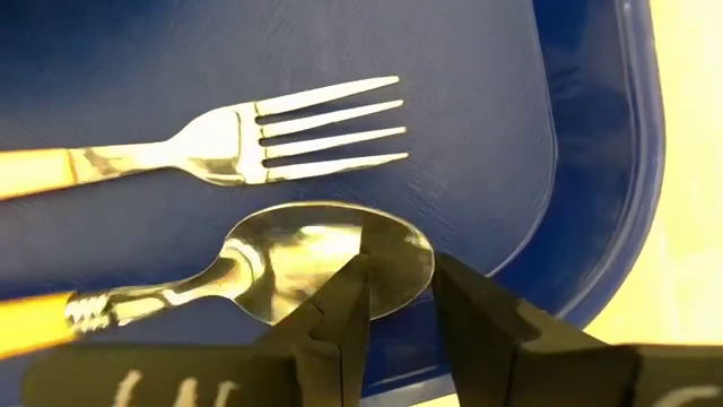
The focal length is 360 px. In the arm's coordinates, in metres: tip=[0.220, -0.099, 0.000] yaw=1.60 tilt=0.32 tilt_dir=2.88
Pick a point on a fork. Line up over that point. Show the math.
Fork: pixel (217, 150)
Going straight down, the gripper lands at: (397, 265)
Offset right in the image ≈ -0.054 m
Offset up in the image ≈ 0.035 m
Image right, in the arm's axes = (cos(yaw), sin(yaw)) = (cos(1.60), sin(1.60)) = (-0.029, 1.000)
Image up, in the arm's axes = (-sin(yaw), cos(yaw)) = (-1.000, -0.029)
Move = offset right × image right + offset up × image up = -0.054 × (-0.029, 1.000) + 0.035 × (-1.000, -0.029) = (-0.033, -0.055) m
New position = tip + move = (0.220, -0.099) + (-0.033, -0.055) = (0.187, -0.154) m
Distance to move = √((-0.033)² + (-0.055)²) = 0.064 m
Lined up before the move (within 0.02 m)? 0.064 ≥ 0.02, so no
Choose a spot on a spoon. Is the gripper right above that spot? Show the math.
Spoon: pixel (295, 242)
Going straight down, the gripper lands at: (397, 265)
Offset right in the image ≈ -0.031 m
Offset up in the image ≈ 0.008 m
Image right, in the arm's axes = (cos(yaw), sin(yaw)) = (cos(1.60), sin(1.60)) = (-0.029, 1.000)
Image up, in the arm's axes = (-sin(yaw), cos(yaw)) = (-1.000, -0.029)
Move = offset right × image right + offset up × image up = -0.031 × (-0.029, 1.000) + 0.008 × (-1.000, -0.029) = (-0.007, -0.031) m
New position = tip + move = (0.220, -0.099) + (-0.007, -0.031) = (0.213, -0.130) m
Distance to move = √((-0.007)² + (-0.031)²) = 0.032 m
Lined up (within 0.02 m)? 0.032 ≥ 0.02, so no
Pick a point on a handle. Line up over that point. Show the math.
Handle: pixel (36, 327)
Going straight down, the gripper lands at: (397, 265)
Offset right in the image ≈ -0.106 m
Offset up in the image ≈ -0.016 m
Image right, in the arm's axes = (cos(yaw), sin(yaw)) = (cos(1.60), sin(1.60)) = (-0.029, 1.000)
Image up, in the arm's axes = (-sin(yaw), cos(yaw)) = (-1.000, -0.029)
Move = offset right × image right + offset up × image up = -0.106 × (-0.029, 1.000) + (-0.016) × (-1.000, -0.029) = (0.019, -0.106) m
New position = tip + move = (0.220, -0.099) + (0.019, -0.106) = (0.239, -0.205) m
Distance to move = √(0.019² + (-0.106)²) = 0.108 m
Lined up before the move (within 0.02 m)? 0.108 ≥ 0.02, so no
